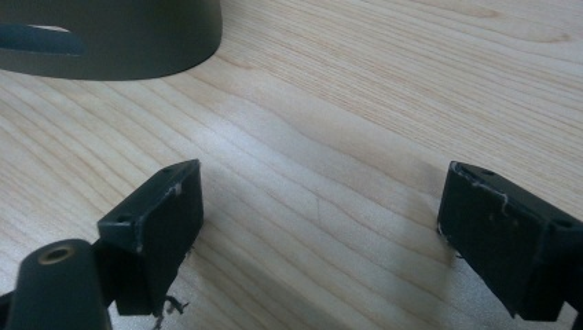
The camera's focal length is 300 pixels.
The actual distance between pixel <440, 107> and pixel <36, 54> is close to 9 inches.
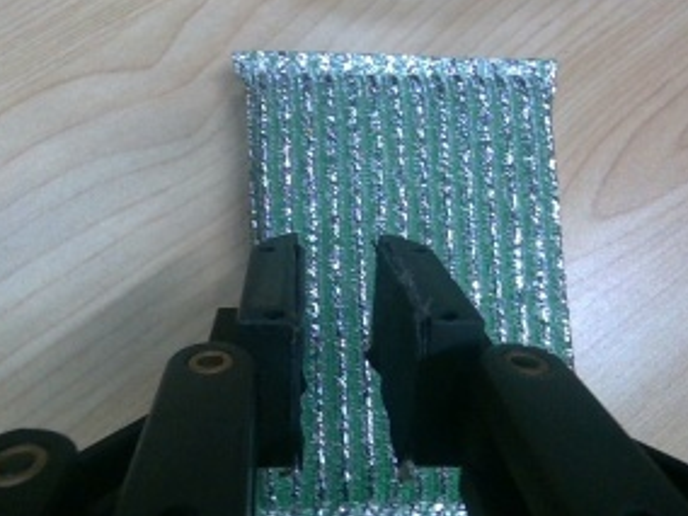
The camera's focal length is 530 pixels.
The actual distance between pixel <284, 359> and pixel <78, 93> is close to 5 inches.
